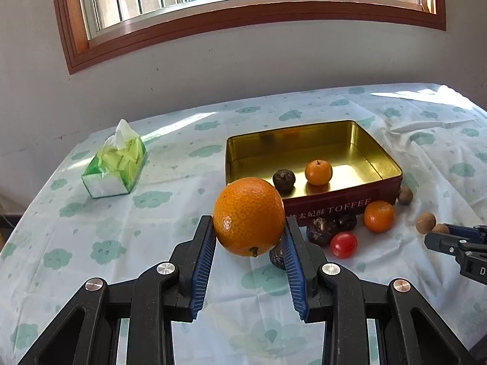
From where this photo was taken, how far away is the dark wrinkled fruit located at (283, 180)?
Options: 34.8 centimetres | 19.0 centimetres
34.8 centimetres
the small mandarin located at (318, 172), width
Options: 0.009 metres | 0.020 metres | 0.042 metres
0.042 metres
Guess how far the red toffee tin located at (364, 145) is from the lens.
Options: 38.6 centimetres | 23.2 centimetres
38.6 centimetres
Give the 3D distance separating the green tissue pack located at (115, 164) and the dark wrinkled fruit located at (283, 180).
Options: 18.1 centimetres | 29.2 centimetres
29.2 centimetres
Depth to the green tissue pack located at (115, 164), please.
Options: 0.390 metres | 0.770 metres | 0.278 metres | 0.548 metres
0.390 metres
